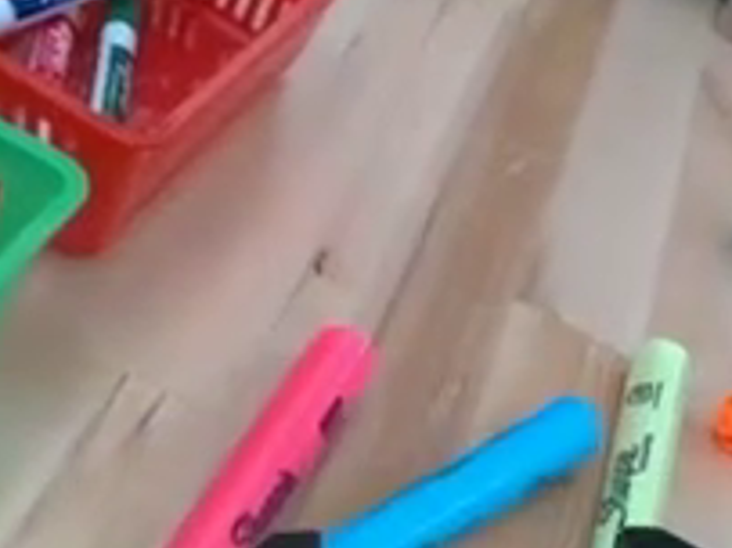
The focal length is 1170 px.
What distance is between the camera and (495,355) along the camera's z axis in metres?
0.344

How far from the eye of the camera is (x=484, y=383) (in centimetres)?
33.3

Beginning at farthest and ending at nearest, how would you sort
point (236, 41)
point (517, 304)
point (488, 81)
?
point (488, 81)
point (236, 41)
point (517, 304)

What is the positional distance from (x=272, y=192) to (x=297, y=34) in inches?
1.85

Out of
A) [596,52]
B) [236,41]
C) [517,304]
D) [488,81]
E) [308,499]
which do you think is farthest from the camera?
[596,52]

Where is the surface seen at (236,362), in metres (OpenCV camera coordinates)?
(-0.034, 0.024, 0.306)

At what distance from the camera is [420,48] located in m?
0.443

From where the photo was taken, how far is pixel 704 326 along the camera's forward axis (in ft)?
1.280

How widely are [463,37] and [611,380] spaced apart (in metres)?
0.166

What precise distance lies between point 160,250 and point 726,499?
0.584ft

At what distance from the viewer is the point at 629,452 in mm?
316

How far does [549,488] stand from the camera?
0.314 meters

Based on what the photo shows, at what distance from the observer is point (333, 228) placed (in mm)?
356

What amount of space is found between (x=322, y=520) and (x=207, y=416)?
39 mm

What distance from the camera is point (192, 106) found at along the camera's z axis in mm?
279

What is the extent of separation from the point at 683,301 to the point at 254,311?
15.7 cm

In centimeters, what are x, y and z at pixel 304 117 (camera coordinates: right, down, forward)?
(-2.0, -5.0, 38.9)

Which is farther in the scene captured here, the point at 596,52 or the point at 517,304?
the point at 596,52

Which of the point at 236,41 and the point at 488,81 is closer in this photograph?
the point at 236,41

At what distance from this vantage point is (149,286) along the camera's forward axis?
314mm

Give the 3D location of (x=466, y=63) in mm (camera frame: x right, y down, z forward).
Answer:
(38, -78, 448)

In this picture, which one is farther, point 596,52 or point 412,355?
point 596,52

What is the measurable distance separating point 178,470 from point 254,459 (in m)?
0.022
